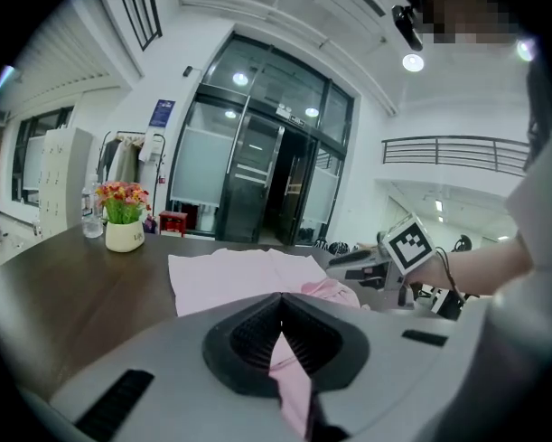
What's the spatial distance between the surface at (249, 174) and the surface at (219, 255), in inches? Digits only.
87.8
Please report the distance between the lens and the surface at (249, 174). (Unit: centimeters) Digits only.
239.4
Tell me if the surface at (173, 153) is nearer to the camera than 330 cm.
yep
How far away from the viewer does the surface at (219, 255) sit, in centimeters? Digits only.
39.5
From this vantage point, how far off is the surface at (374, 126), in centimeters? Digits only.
295.0
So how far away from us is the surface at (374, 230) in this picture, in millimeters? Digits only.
3893
